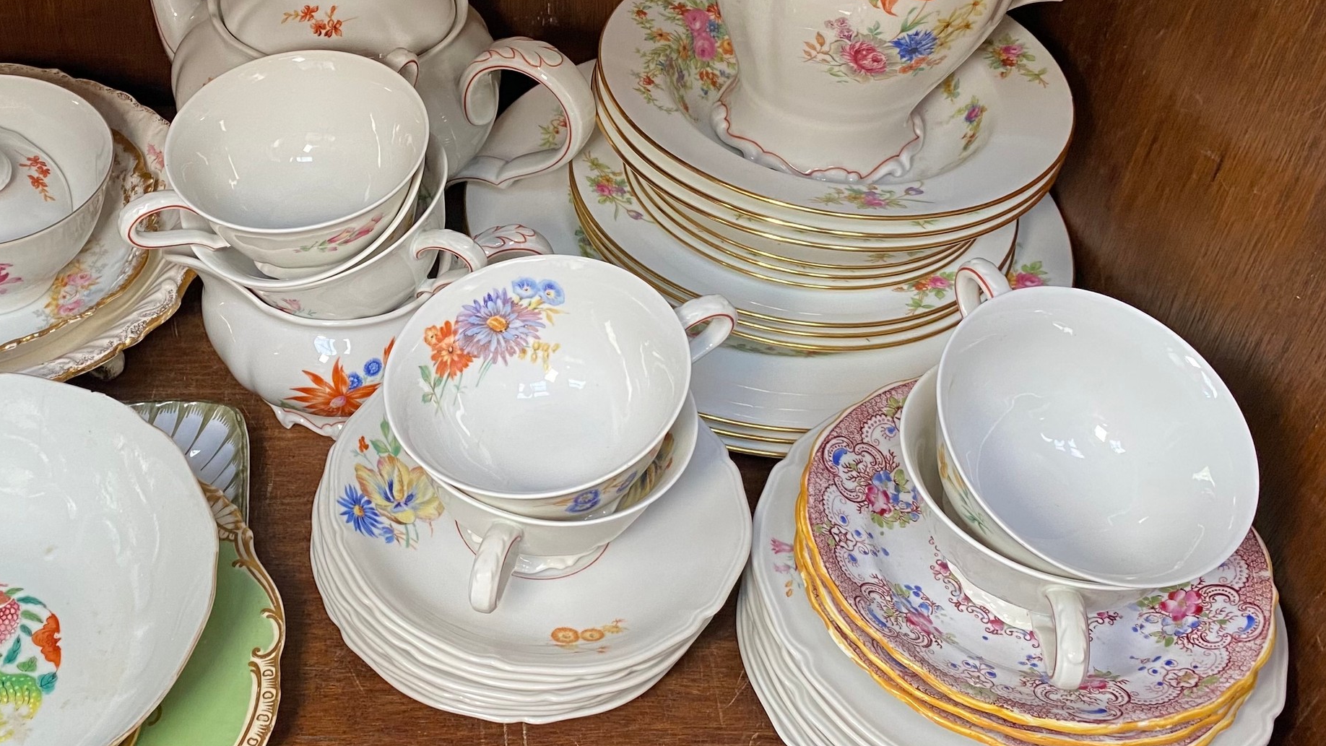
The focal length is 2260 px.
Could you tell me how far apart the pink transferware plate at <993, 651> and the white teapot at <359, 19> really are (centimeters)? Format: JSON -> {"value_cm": 34.0}
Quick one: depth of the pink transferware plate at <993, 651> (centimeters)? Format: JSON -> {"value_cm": 75.0}
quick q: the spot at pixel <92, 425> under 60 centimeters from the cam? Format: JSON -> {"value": false}
